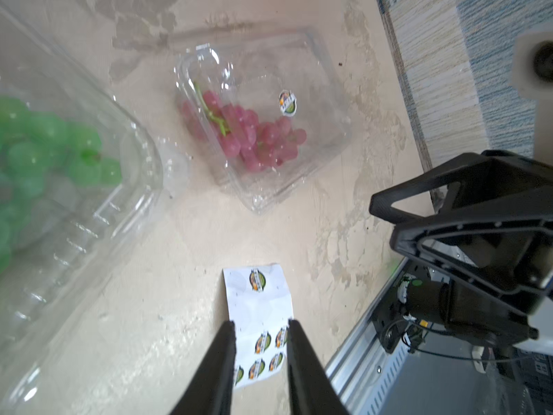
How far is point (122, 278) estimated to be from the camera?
0.585ft

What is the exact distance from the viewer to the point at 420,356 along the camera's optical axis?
454 millimetres

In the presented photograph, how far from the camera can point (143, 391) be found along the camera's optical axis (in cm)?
18.2

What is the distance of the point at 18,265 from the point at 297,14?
0.406 metres

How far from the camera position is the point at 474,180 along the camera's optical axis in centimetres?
17.3

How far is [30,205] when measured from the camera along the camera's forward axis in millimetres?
125

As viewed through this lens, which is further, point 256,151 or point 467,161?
point 256,151

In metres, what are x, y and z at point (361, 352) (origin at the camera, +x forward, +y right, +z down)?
(0.352, 0.122, 0.197)

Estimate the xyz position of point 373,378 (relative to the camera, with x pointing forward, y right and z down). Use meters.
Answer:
(0.363, 0.144, 0.240)

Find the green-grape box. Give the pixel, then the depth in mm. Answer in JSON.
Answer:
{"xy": [33, 144], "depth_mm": 121}

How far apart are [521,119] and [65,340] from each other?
72.9 cm

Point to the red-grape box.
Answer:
(316, 118)

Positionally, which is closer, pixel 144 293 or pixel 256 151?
pixel 144 293

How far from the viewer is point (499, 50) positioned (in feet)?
1.478

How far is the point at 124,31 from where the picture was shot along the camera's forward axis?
19.2 cm

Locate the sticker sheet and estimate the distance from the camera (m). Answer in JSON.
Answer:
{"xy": [258, 294], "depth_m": 0.245}

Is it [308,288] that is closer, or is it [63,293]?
[63,293]

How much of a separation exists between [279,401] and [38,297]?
0.242 m

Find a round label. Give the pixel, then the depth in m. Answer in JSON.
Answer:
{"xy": [287, 102], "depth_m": 0.212}

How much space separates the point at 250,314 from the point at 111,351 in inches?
4.59

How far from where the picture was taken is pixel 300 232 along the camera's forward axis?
0.299m
